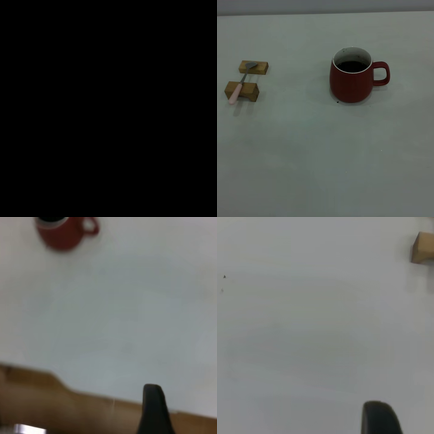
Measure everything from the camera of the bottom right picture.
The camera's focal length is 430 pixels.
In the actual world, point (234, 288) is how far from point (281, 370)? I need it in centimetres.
12.5 centimetres.
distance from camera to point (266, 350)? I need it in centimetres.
49.9 centimetres.
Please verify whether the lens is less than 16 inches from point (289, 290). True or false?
False.
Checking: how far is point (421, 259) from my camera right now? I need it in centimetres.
56.1 centimetres.
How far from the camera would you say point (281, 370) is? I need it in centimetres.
48.9 centimetres.
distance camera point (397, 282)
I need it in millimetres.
555 millimetres.
